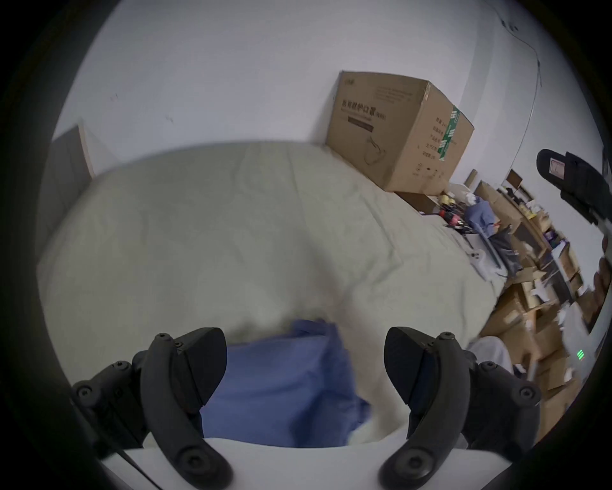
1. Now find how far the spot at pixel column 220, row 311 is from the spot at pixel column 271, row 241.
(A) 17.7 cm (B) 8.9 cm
A
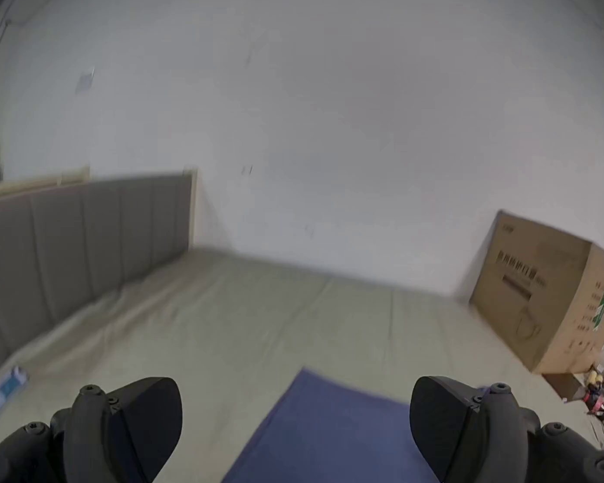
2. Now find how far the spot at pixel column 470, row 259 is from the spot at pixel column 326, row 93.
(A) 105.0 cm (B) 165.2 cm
A
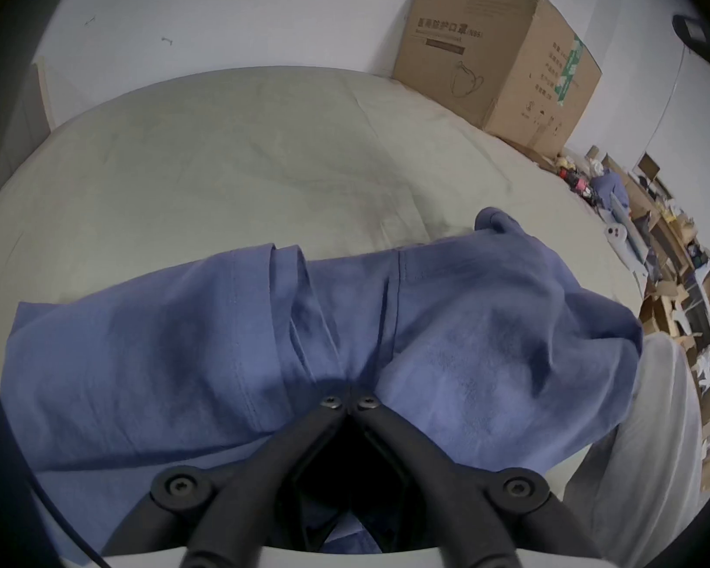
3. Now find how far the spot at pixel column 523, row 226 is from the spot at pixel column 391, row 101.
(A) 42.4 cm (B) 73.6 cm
A
